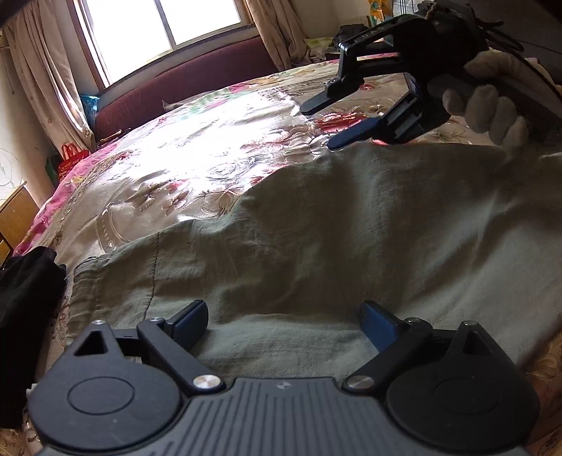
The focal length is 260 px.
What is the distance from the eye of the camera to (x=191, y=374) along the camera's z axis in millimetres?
63

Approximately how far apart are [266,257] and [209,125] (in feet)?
1.66

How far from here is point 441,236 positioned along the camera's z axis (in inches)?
5.54

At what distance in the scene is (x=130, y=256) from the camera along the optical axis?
19.5 centimetres

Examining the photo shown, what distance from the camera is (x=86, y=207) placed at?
0.37m

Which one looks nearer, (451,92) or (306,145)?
(451,92)

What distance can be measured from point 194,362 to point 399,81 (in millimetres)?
731

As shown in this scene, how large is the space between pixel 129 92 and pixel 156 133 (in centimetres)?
148.7

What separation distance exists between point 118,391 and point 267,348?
0.09 m

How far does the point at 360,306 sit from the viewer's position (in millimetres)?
140

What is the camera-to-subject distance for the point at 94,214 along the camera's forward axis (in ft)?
1.11

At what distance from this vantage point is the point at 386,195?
0.510ft

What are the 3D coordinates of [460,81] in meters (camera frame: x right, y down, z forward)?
(0.131, -0.121, 0.133)

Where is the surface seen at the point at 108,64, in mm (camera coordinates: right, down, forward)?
(-1529, -1570, 1492)

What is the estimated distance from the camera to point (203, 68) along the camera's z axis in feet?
5.39

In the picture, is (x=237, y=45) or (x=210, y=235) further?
(x=237, y=45)

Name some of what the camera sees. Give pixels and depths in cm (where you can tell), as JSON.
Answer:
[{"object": "floral bedspread", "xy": [197, 147], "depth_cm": 44.5}, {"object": "maroon headboard", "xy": [183, 81], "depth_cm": 164.4}, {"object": "dark garment", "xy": [28, 302]}]

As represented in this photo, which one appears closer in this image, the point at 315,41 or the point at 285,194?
the point at 285,194
